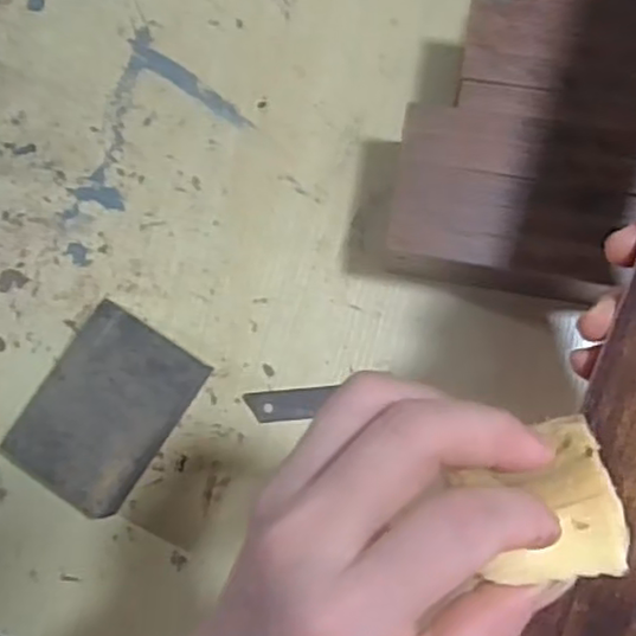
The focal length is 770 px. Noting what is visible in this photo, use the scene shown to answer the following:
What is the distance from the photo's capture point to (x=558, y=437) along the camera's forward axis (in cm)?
23.5

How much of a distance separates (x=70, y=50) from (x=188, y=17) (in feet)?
0.248

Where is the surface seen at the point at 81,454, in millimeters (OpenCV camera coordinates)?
(-126, 72, 416)

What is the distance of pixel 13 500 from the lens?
0.443m

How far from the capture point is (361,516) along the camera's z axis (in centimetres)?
20.6

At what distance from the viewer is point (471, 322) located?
1.427ft

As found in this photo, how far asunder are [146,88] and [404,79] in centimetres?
15.5

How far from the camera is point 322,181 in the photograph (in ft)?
1.491

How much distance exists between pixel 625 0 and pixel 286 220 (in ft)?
0.697

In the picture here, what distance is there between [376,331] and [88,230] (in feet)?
0.593

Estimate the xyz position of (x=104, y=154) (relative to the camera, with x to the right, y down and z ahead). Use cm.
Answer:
(-12.8, -9.9, 46.7)

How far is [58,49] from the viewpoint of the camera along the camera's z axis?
0.479m

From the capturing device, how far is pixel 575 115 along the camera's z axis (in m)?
0.382

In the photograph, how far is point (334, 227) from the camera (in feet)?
1.474

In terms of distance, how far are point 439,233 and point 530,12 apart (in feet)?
0.412

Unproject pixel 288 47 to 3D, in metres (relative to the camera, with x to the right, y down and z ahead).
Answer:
(-0.017, -0.163, 0.467)

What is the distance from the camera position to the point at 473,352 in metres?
0.435
